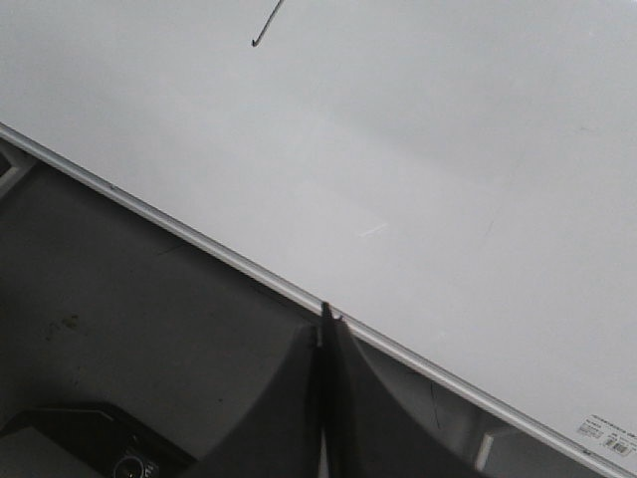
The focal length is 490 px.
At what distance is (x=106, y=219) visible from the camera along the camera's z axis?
1.281 meters

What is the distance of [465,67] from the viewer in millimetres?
346

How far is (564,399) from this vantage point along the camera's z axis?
1.388ft

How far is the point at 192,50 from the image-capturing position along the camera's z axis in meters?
0.422

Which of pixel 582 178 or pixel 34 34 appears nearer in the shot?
pixel 582 178

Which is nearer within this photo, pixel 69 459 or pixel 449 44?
pixel 449 44

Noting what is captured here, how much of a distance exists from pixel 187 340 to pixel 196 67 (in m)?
0.865

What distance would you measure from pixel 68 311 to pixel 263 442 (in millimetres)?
1268

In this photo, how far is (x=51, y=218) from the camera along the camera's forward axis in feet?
4.199

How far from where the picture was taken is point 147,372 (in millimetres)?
1129

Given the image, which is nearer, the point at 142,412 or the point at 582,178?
the point at 582,178

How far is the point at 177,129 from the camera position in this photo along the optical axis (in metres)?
0.463

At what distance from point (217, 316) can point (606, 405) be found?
91.9 cm

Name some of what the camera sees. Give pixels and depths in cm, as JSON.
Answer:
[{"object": "small label", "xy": [608, 435], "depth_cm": 42.1}]

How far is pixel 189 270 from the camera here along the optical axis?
1232 millimetres

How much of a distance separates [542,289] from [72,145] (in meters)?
0.477

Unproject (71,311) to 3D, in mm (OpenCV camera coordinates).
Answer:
(-584, 200, 1182)

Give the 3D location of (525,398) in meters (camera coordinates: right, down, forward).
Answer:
(0.186, 0.152, 0.439)
